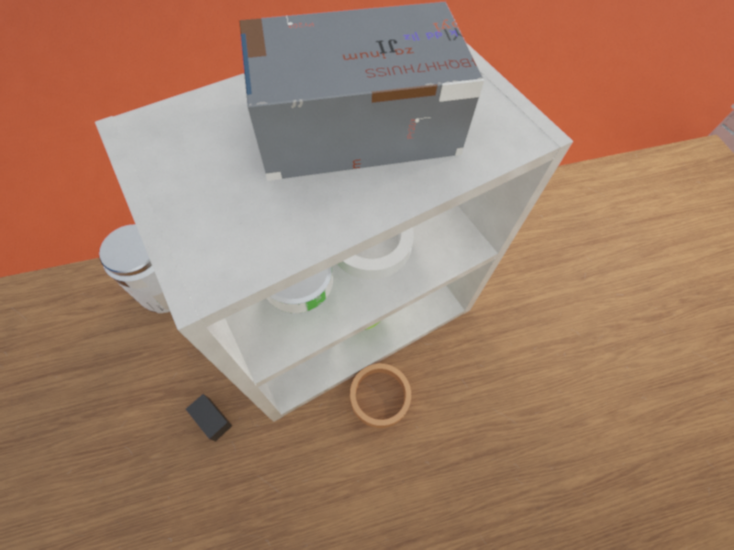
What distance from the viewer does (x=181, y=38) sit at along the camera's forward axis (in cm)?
213.3

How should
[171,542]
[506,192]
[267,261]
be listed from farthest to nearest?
1. [171,542]
2. [506,192]
3. [267,261]

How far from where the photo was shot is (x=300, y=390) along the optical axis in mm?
639

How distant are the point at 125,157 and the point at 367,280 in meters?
0.283

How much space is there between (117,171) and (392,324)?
17.89 inches

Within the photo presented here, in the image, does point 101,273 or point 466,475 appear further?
point 101,273

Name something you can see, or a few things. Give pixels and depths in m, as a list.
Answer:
- block [208, 417]: 0.601 m
- box [358, 88]: 0.297 m

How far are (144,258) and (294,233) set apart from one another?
0.370 m

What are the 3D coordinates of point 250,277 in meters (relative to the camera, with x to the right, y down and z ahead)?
(-0.085, 0.002, 0.310)

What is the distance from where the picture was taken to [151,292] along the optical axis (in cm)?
64.0

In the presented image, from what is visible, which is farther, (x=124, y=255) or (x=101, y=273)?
(x=101, y=273)

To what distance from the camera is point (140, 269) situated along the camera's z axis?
0.591 meters

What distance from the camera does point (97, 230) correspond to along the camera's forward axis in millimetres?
1579

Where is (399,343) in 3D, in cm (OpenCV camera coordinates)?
(5.2, 11.0, 67.8)

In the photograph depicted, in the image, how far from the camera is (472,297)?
662mm

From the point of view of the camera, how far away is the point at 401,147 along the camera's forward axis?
13.71 inches

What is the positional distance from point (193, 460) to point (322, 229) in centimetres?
45.9

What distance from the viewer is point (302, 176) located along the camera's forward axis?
14.02 inches
